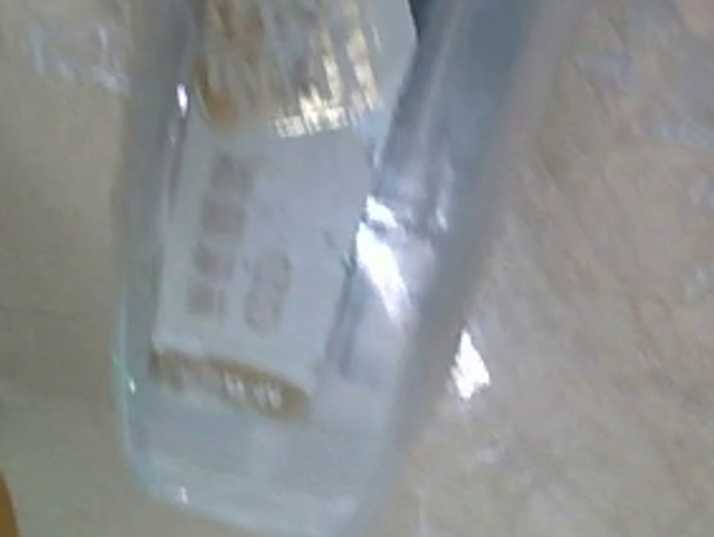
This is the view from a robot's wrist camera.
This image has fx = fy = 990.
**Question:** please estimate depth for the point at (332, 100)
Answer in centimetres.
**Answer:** The depth is 10.9 centimetres.

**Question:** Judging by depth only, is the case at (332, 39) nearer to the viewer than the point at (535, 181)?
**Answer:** yes

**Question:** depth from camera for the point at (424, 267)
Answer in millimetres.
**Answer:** It's roughly 141 millimetres from the lens.

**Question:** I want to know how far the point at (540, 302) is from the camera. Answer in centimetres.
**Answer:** It's about 14.6 centimetres away.

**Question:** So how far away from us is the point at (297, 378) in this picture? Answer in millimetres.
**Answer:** 136 millimetres from the camera.

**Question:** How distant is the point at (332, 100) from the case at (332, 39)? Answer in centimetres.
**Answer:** 0.7 centimetres

